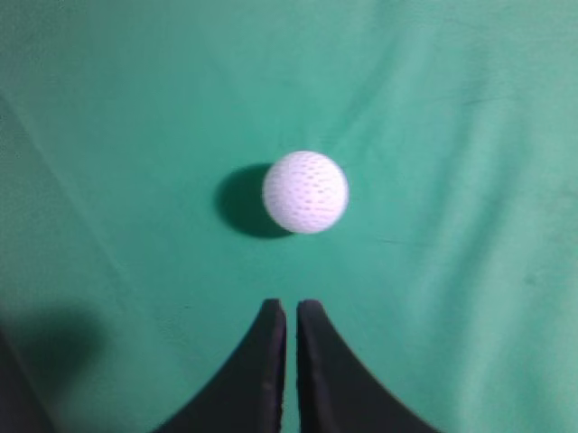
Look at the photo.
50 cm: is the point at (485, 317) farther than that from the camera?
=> No
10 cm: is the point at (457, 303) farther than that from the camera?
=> Yes
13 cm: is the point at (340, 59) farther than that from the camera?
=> Yes
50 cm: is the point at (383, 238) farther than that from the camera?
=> No
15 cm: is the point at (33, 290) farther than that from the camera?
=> Yes
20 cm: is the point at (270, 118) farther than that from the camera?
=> Yes
